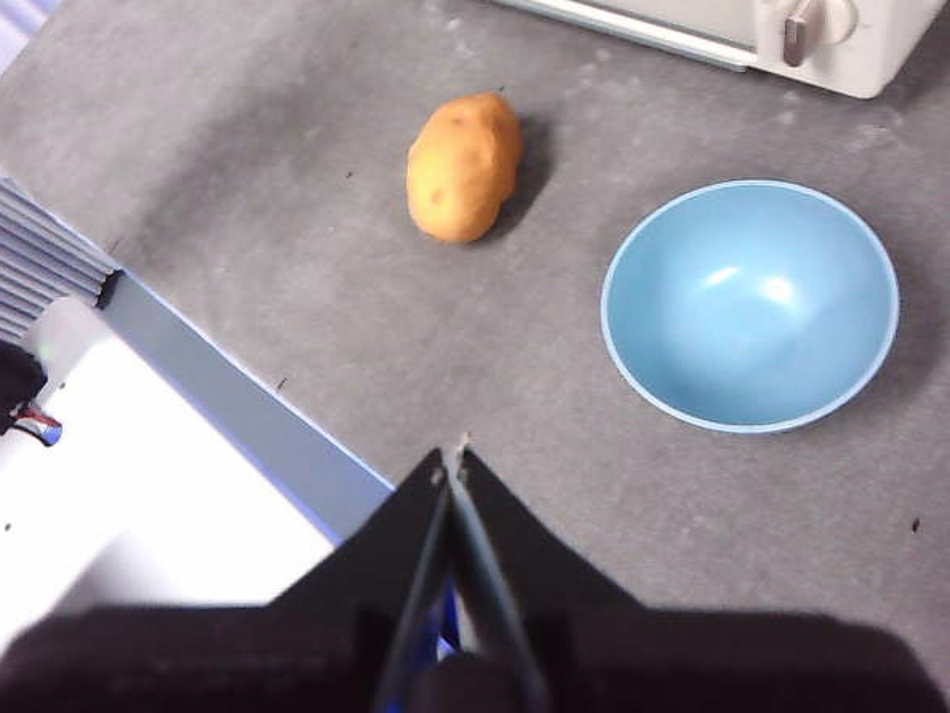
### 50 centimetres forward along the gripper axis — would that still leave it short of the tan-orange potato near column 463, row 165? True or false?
False

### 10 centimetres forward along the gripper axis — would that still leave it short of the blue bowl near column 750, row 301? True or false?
True

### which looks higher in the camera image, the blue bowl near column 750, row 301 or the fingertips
The blue bowl near column 750, row 301

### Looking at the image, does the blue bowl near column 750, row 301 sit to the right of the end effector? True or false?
True

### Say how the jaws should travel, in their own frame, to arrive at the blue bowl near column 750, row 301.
15.4 centimetres right / 5.0 centimetres down / 23.5 centimetres forward

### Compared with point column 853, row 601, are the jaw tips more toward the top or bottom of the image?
Top

